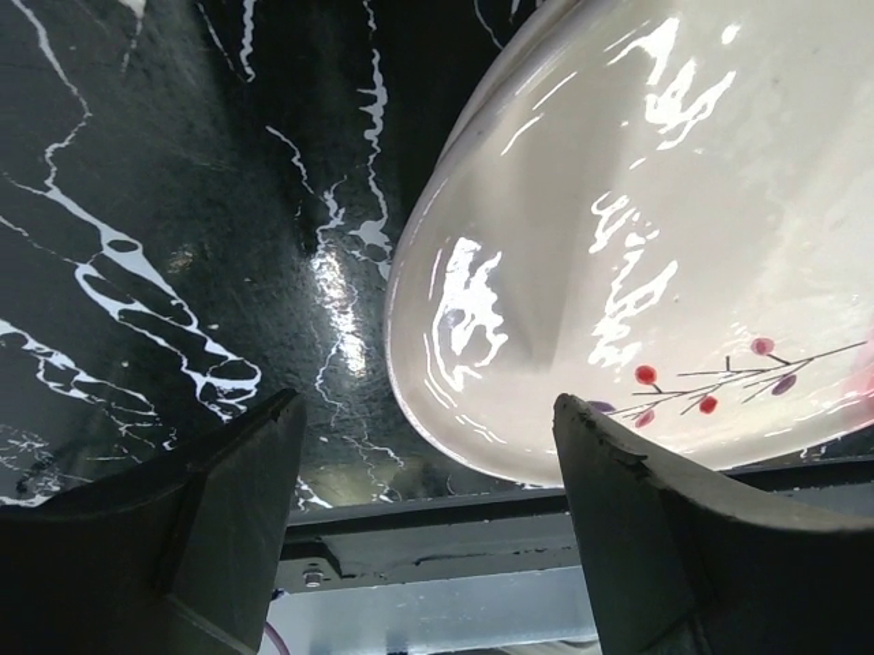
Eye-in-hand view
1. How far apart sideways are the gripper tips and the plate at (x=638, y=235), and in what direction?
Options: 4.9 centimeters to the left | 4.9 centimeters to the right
4.9 centimeters to the right
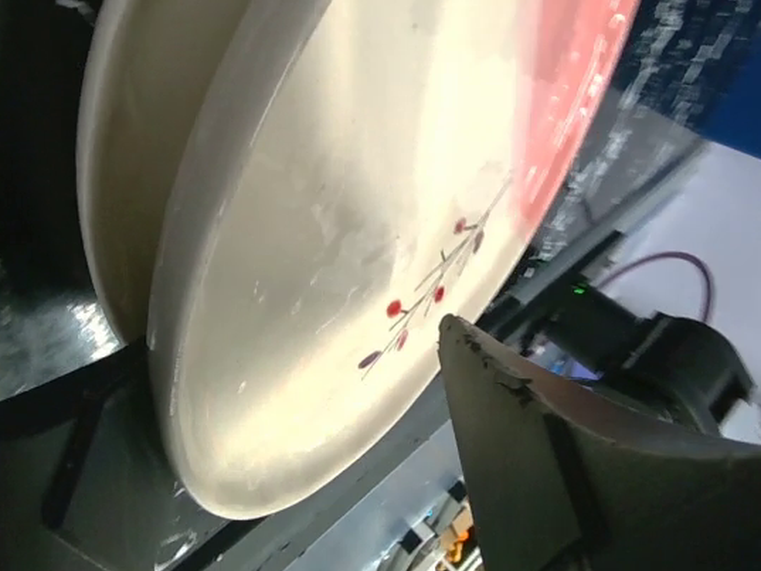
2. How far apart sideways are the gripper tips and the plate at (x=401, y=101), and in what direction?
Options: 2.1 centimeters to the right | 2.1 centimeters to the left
2.1 centimeters to the right
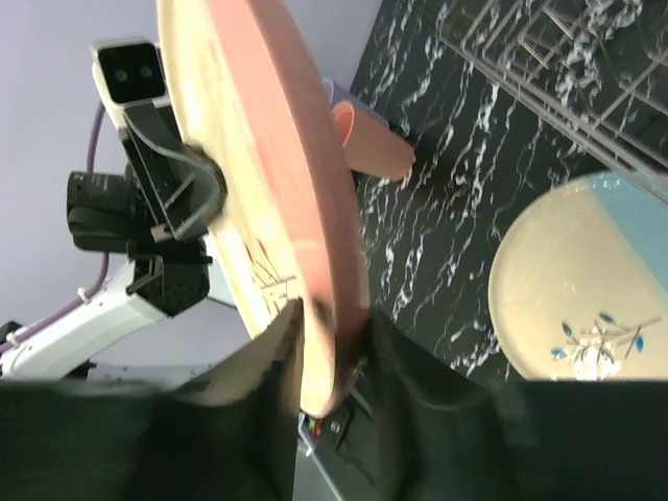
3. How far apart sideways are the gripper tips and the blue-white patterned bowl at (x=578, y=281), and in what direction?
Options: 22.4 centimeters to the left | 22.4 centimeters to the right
22.4 centimeters to the right
